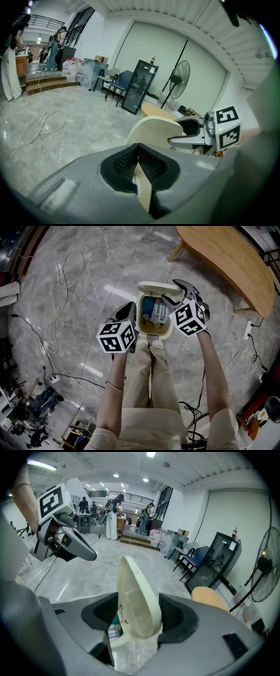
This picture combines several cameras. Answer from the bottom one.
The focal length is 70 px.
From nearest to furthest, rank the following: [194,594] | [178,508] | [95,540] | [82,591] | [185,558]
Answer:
[194,594]
[82,591]
[185,558]
[95,540]
[178,508]

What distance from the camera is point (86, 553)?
13.2 centimetres

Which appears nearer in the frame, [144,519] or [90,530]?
[90,530]

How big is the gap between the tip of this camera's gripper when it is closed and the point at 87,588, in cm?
80.3

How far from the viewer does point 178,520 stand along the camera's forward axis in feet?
6.932

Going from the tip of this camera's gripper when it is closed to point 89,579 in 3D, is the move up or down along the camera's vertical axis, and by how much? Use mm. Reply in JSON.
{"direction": "down", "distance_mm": 165}

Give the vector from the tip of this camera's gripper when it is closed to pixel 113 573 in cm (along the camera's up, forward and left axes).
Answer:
(-10.7, 80.3, 36.1)

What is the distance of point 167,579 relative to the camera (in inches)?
43.00

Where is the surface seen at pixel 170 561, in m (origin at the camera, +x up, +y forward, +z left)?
(0.032, 1.796, -0.900)

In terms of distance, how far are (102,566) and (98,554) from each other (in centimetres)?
42.7

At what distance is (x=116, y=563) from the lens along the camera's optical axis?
1124 mm

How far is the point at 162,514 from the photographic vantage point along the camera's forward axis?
411.1 centimetres

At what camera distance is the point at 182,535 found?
1.552m

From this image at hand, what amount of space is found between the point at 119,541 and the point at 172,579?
1.933m

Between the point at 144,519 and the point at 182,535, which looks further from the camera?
the point at 144,519

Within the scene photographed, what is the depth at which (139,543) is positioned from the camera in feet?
7.245

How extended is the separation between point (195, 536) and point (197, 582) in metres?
1.547

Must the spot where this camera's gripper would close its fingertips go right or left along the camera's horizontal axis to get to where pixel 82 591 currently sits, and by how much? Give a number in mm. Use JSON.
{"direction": "left", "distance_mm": 600}

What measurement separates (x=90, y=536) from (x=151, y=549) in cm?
227.4

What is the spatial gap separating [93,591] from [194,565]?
1.492 meters

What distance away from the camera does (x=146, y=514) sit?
2.616 meters

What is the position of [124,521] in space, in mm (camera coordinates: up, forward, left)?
(1426, 2061, 493)

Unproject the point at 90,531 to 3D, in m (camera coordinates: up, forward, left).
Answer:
(1.344, 2.338, 2.118)

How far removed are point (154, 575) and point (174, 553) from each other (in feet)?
3.950

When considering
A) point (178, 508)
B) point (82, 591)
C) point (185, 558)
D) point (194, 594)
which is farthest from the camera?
point (178, 508)

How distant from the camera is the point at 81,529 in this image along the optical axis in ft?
6.705

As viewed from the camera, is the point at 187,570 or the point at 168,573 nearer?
the point at 168,573
